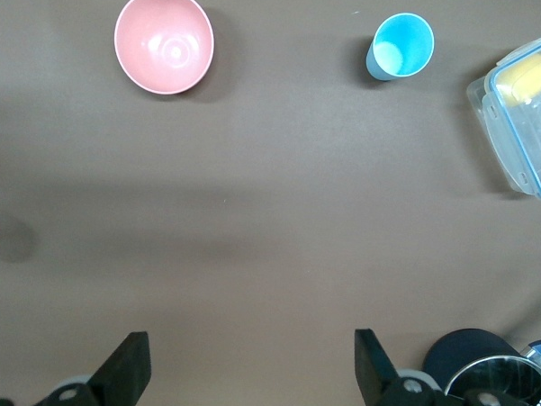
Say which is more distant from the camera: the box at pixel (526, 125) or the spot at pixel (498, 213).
the spot at pixel (498, 213)

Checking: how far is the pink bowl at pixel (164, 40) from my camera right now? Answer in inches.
19.7 inches

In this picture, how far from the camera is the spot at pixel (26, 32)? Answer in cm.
52.1 centimeters

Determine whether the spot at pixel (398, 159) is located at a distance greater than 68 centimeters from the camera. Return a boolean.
false

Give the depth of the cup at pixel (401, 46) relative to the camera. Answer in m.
0.490 meters

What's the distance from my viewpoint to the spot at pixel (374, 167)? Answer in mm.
534 millimeters

